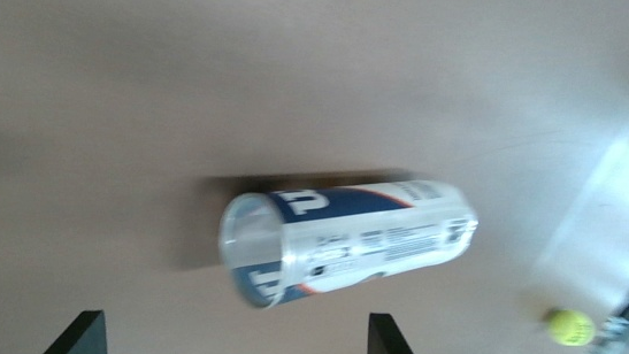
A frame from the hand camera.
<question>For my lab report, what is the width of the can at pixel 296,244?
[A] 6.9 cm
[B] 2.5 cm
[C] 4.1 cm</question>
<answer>A</answer>
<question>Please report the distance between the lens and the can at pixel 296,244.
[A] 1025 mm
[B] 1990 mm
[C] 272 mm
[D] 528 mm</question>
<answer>C</answer>
